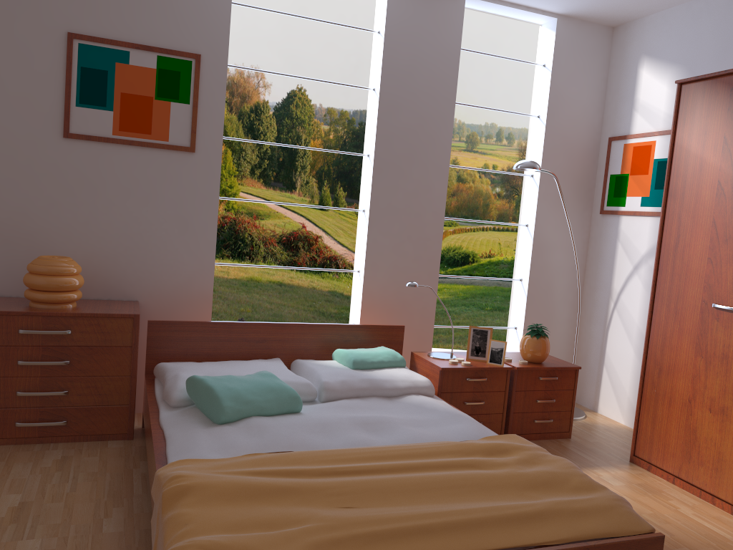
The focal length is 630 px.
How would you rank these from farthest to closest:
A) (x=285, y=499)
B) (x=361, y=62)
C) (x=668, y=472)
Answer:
(x=361, y=62)
(x=668, y=472)
(x=285, y=499)

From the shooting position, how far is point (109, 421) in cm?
304

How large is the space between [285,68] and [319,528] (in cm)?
469

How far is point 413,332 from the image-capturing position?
4.03 m

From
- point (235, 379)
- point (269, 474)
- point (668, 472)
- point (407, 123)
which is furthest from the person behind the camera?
point (407, 123)

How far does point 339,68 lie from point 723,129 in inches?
142

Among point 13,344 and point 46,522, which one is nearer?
point 46,522

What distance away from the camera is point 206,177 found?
347 centimetres

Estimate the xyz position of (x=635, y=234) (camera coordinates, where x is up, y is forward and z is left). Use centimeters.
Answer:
(26, 404, -171)

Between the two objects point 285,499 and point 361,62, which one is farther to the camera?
point 361,62

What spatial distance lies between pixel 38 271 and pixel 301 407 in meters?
1.39

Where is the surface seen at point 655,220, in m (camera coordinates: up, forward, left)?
(0.33, 3.89, -1.77)

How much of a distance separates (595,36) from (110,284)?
345 centimetres

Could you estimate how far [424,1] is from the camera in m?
3.80

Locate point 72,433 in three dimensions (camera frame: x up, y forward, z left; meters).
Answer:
(-0.75, 2.99, 1.39)

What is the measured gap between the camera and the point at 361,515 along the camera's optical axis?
180cm

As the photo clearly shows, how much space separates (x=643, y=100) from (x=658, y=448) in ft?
7.10

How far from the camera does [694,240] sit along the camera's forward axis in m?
3.07

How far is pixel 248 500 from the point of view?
6.07 feet

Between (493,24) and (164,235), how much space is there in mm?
3996

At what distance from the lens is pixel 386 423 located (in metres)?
2.68

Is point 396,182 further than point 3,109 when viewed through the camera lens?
Yes

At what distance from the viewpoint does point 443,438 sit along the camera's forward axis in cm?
256
